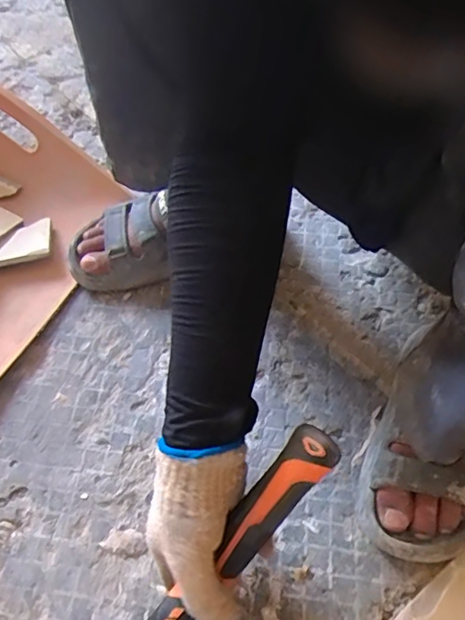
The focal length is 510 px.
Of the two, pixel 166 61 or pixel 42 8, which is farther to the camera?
pixel 42 8

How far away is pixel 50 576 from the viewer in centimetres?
43.3

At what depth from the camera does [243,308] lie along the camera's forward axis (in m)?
0.394

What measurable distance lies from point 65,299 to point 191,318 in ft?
0.998

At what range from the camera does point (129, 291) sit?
2.074ft

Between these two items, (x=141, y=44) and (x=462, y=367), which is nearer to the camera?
(x=462, y=367)

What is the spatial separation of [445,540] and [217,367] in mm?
263

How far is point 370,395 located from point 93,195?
48.9 centimetres

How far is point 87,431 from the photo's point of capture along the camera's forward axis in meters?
0.523

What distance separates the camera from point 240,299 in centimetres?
39.4

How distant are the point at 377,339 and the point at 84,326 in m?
0.349

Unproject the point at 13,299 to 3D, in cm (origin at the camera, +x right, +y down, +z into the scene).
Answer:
(-27.2, -1.2, 61.8)

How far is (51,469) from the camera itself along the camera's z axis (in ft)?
1.619

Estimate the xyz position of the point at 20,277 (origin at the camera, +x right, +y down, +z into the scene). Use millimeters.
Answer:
(-273, -41, 644)

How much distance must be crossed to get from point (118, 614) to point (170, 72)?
1.537 feet

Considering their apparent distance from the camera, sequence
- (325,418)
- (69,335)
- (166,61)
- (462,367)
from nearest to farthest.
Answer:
1. (462,367)
2. (166,61)
3. (325,418)
4. (69,335)

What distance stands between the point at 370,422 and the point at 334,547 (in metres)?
0.137

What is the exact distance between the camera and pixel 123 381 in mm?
562

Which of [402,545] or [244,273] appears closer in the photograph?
[244,273]

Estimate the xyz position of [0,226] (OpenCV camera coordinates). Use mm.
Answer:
(-310, -112, 675)

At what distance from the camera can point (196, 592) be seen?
33.3 cm

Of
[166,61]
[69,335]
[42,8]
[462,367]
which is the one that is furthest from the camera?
[42,8]

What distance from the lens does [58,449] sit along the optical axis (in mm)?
509
